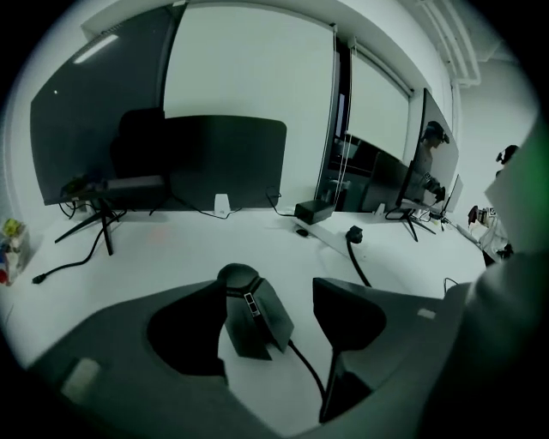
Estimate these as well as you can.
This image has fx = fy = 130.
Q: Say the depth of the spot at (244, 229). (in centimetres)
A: 29.9 cm
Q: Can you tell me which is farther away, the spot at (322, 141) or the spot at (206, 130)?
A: the spot at (322, 141)
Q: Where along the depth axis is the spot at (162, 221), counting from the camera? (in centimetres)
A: 28.1 cm
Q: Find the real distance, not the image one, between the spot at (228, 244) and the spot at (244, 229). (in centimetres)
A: 6.4 cm
